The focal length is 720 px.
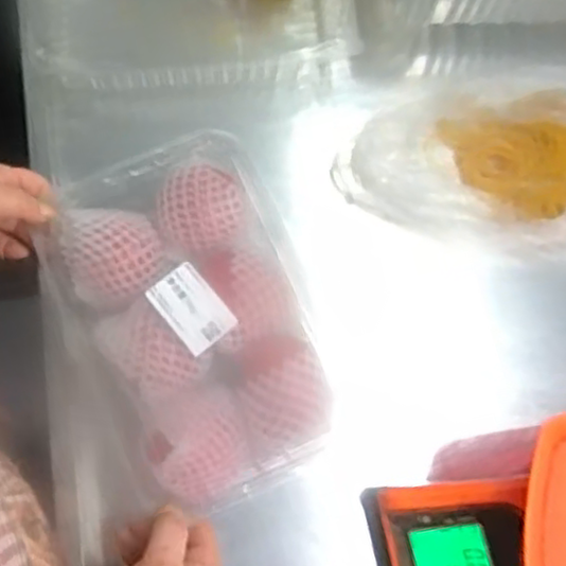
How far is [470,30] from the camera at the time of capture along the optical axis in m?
0.67

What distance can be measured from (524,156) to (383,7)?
0.623 ft

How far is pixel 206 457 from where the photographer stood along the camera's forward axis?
49.6 centimetres

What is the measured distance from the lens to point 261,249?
22.10 inches

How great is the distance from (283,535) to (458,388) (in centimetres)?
19.1

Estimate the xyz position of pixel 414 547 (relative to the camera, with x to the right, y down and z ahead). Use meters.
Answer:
(0.093, 0.192, 0.524)

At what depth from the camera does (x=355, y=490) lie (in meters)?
0.60

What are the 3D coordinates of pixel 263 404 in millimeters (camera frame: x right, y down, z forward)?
(-16, 85, 499)

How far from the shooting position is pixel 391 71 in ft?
2.35

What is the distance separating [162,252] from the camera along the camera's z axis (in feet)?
1.84

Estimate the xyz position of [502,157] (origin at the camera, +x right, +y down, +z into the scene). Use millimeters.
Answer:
(182, -104, 636)

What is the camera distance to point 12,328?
1311mm

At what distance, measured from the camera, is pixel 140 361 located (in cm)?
50.1

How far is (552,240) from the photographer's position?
0.61 m
